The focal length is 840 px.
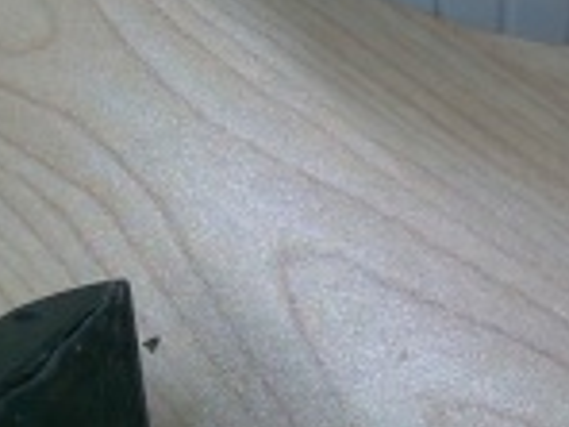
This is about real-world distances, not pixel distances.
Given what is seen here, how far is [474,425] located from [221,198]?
46mm

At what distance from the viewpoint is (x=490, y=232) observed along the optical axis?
10.6 centimetres

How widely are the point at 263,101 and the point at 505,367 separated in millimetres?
52

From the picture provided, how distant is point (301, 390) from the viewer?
101mm

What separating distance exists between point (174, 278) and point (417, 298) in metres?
0.031

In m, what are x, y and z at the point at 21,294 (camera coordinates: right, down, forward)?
(-0.032, 0.010, 0.116)

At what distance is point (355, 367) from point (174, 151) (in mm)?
41

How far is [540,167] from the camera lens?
10.9cm

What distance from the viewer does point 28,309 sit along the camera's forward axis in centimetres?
8.2

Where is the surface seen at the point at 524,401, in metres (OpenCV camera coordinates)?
(0.028, 0.022, 0.094)

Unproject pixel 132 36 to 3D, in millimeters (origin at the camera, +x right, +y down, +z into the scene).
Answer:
(-21, -26, 134)

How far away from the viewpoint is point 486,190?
0.109 meters

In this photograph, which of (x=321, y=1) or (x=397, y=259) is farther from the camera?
(x=321, y=1)

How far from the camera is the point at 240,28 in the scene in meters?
0.132

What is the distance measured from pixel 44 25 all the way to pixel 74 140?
0.076 ft

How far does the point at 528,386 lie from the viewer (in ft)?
0.310

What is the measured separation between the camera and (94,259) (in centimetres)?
11.6

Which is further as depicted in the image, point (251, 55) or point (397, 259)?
point (251, 55)

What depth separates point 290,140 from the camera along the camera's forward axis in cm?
11.9

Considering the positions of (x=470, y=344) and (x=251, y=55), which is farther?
(x=251, y=55)

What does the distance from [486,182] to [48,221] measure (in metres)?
0.058
